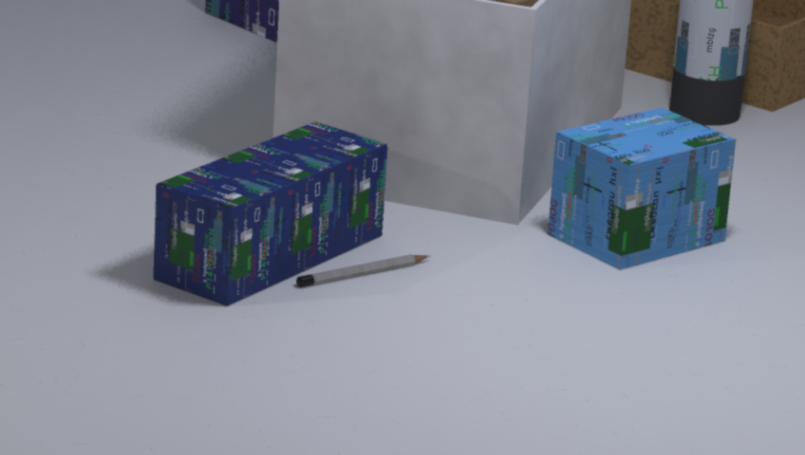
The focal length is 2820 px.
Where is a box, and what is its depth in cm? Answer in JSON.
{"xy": [641, 187], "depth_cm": 204.1}
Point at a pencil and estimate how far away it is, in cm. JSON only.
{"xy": [359, 269], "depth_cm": 201.3}
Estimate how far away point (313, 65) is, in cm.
213.9
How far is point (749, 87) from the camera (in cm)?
241.4
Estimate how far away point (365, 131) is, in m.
2.143
